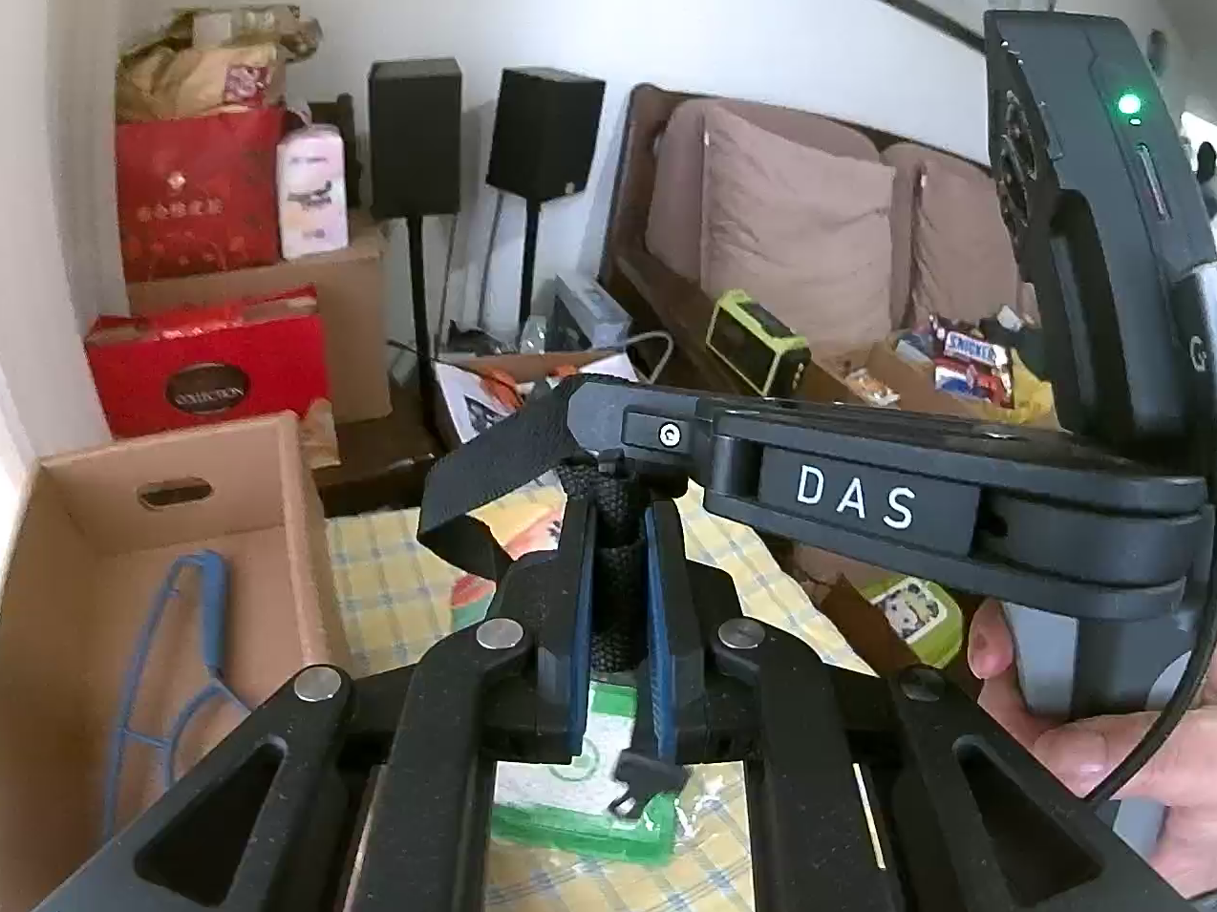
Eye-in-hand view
**If you swept your gaze across the photo from one side edge to the other, which edge, right or left, should you start from to reach the yellow-and-blue checked cloth near 391,576 as early as possible? Answer in JSON.**
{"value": "left"}

**In a NumPy image array indexed as img[row, col] with row 0 at the top, is the row index of the green-edged plastic packet near 585,795 smaller than that of the lime-green radio? Answer in JSON.**
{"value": "no"}

**In a selfie-style mirrored version of this photo, is the yellow-and-blue checked cloth near 391,576 on the left side? Answer in JSON.**
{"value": "no"}

**Dragging both straight at the camera, does the lime-green radio reach it before the green-edged plastic packet near 585,795? Answer in JSON.**
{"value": "no"}

